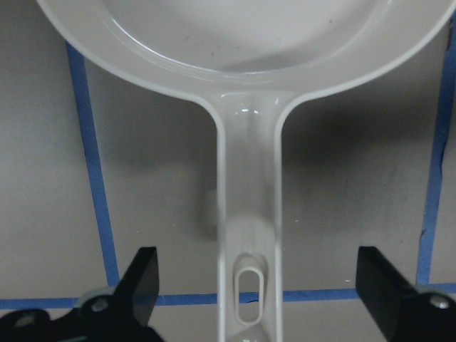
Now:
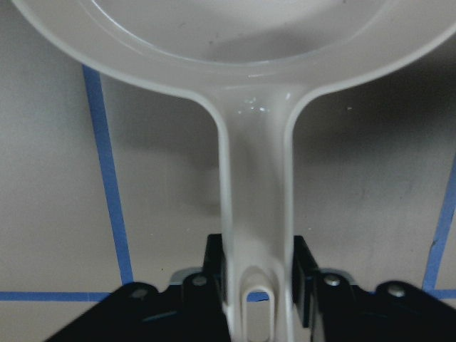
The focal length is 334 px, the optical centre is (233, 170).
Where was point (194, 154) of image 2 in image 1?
[179, 146]
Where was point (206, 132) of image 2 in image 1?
[189, 124]
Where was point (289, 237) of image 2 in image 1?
moved
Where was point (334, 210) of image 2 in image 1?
[319, 200]
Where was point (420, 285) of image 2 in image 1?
[413, 279]
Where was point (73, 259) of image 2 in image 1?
[58, 261]
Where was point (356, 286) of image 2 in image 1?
on the gripper
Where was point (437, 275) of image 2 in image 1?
[429, 268]
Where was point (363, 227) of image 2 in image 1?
[350, 218]
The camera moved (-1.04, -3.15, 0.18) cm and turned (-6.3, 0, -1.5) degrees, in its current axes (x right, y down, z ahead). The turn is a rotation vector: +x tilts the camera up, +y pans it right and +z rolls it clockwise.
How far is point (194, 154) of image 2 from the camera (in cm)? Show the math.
In image 1: (179, 146)
Lens distortion: small
With the camera's turn undone = (179, 146) rotated by (6.3, 0, 1.5) degrees = (179, 107)
Disparity in y = 107 - 154 = -47 px
Pixels from centre = 107 - 170 = -63 px
Depth = (focal length × move down - pixels from centre × move ahead) / disparity = (334 × (-3.15) - (-63) × 0.18) / (-47) = (-1052.1 - (-11.34)) / (-47) = -1040.76 / (-47) = 22.1 cm
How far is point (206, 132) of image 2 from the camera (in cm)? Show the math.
In image 1: (189, 124)
Lens distortion: small
With the camera's turn undone = (189, 124) rotated by (6.3, 0, 1.5) degrees = (190, 85)
Disparity in y = 85 - 132 = -47 px
Pixels from centre = 85 - 170 = -85 px
Depth = (focal length × move down - pixels from centre × move ahead) / disparity = (334 × (-3.15) - (-85) × 0.18) / (-47) = (-1052.1 - (-15.3)) / (-47) = -1036.8 / (-47) = 22.1 cm
